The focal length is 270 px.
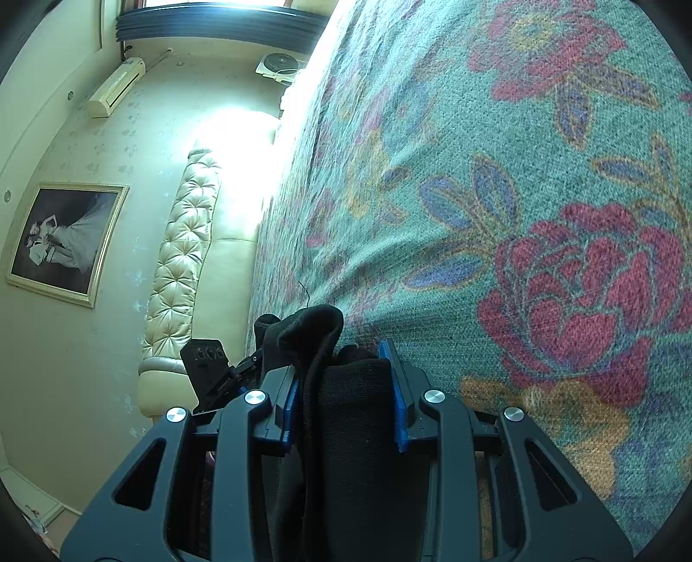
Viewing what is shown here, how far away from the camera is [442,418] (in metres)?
0.064

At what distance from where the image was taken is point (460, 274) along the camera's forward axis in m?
0.088

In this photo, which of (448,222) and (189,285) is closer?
(448,222)

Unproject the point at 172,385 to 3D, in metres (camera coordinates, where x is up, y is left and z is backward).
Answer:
(-0.483, 0.783, -0.944)

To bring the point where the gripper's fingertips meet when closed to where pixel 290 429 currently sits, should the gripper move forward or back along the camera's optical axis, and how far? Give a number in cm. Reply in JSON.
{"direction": "back", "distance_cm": 5.9}

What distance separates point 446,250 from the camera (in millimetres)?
97

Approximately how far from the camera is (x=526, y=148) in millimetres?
62

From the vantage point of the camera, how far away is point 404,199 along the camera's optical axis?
5.14 inches

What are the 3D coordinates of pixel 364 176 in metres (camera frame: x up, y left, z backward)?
(0.076, -0.014, -0.186)

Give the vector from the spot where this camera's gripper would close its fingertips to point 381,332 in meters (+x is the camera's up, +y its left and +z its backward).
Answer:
(0.009, -0.018, -0.005)

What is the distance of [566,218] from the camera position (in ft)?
0.166

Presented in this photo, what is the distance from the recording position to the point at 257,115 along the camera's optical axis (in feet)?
5.050

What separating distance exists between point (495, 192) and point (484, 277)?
2.9cm

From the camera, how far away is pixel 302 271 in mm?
334

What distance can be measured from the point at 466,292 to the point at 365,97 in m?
0.220

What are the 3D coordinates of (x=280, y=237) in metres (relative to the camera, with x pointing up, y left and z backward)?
(0.099, 0.151, -0.606)

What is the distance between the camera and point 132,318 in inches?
48.04

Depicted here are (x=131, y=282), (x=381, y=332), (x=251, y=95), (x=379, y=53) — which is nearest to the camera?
(x=381, y=332)

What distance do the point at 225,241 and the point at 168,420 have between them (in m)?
1.321

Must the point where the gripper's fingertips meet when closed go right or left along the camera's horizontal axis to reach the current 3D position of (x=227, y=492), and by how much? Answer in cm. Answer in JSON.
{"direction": "left", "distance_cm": 2.6}

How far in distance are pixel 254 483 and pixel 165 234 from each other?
1.598 meters

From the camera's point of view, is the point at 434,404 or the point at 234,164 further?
the point at 234,164

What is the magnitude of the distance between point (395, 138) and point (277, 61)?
2676 millimetres

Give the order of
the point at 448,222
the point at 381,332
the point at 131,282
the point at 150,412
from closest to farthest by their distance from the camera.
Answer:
the point at 448,222, the point at 381,332, the point at 150,412, the point at 131,282

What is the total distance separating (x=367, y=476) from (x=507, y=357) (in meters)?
0.059

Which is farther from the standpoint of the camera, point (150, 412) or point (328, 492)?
point (150, 412)

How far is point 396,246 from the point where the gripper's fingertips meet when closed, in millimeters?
59
